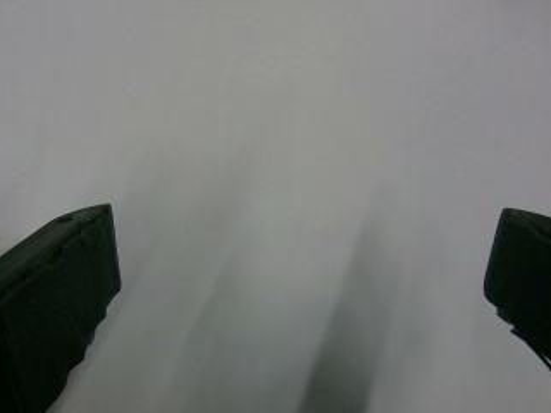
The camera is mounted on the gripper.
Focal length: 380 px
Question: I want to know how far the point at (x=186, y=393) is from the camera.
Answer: 11.9cm

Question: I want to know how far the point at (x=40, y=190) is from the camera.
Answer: 14.5cm

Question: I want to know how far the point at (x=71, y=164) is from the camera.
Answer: 15.2cm

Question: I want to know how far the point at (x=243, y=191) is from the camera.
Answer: 15.4cm

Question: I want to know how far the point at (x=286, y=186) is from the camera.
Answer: 15.7cm

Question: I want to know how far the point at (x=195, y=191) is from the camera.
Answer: 15.2cm

